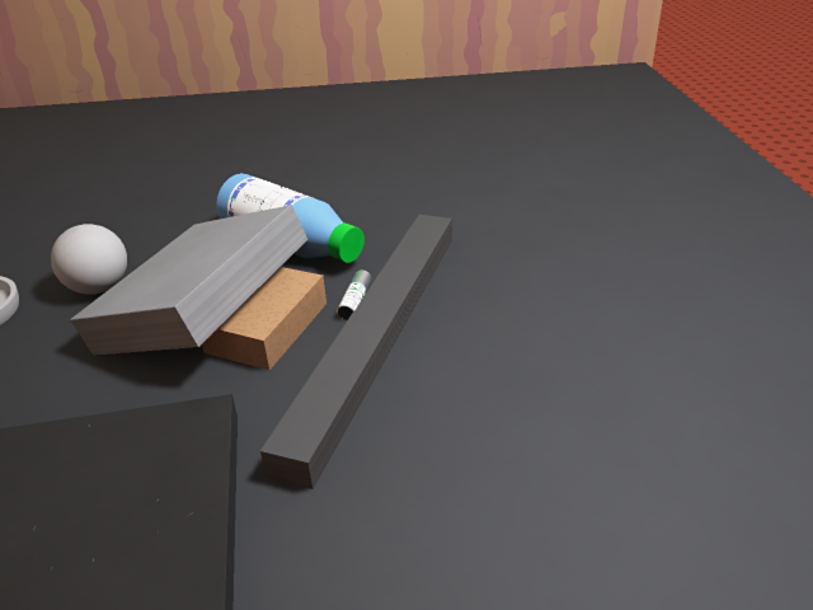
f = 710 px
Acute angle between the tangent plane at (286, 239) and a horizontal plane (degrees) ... 71
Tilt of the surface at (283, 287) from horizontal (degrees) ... 0
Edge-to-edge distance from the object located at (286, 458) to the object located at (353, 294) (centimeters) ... 0.7
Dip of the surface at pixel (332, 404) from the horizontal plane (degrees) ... 1
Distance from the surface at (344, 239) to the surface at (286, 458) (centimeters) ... 22.2
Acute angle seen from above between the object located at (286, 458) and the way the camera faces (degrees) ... 21
